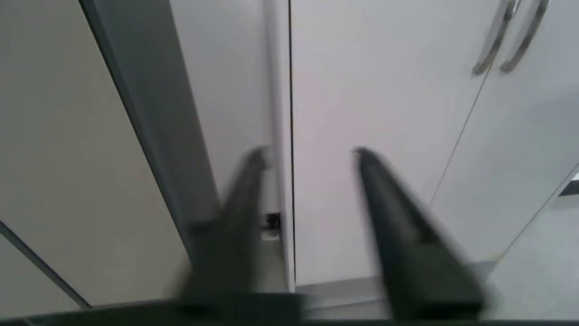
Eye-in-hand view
The spot at pixel (x=197, y=78) sits 56.9 centimetres from the camera.
The spot at pixel (x=246, y=119) sits 64.1 centimetres from the camera.
From the camera, the spot at pixel (x=51, y=203) is more distant than the spot at pixel (x=36, y=79) by 10.5 centimetres.
The distance between the lens and the spot at pixel (x=32, y=255) is 45.1 centimetres.
Looking through the camera, the spot at pixel (x=2, y=145) is about 32.2 centimetres away.
